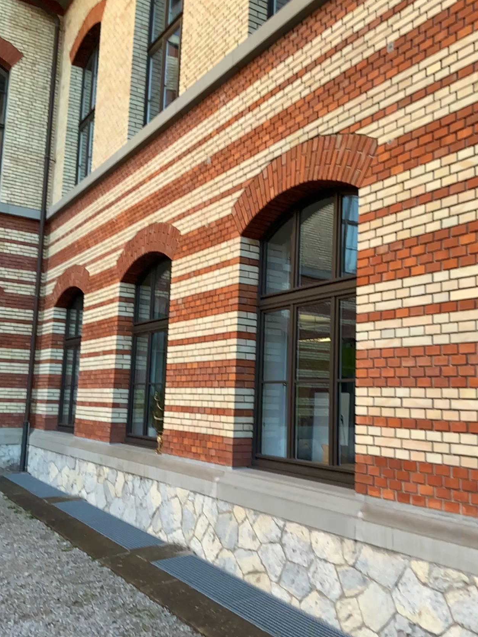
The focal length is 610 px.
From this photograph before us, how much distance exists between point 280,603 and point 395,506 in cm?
126

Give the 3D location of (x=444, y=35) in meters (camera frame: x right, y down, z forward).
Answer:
(1.42, -1.95, 4.23)

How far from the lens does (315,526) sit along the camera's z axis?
4.60m

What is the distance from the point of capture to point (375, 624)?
408cm

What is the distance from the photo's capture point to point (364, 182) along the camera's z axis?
15.6 ft

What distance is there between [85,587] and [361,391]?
9.01 feet

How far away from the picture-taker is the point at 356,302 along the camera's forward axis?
4.71 m

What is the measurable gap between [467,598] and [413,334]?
166 cm

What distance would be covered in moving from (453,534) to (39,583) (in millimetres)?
3291

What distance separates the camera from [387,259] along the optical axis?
176 inches

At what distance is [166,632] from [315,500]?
1447mm

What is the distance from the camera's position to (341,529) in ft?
14.5

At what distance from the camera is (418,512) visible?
3986mm

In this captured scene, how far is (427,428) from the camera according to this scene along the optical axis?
13.2ft

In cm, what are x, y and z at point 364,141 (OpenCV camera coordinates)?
(98, -138, 479)

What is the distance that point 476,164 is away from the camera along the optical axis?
3916 mm

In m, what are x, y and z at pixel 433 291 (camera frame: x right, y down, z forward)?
(1.30, -0.18, 4.10)
